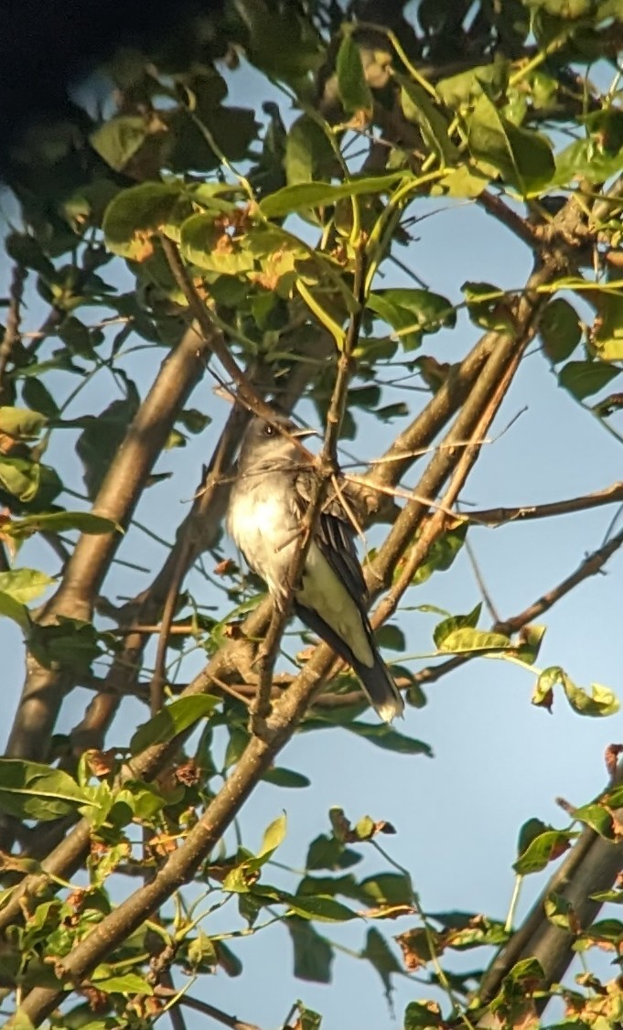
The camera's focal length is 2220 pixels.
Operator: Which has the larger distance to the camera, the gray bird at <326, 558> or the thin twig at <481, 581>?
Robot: Probably the gray bird.
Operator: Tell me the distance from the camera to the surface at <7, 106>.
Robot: 1.12 metres from the camera.
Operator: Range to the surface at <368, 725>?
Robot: It's about 1.34 metres away.
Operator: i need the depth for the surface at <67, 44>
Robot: I'd say 1.10 metres.
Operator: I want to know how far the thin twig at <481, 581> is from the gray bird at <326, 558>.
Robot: Around 0.28 metres.
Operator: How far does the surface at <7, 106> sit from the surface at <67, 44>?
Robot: Estimated: 0.05 metres.
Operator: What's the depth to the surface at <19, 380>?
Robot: That's 1.31 metres.
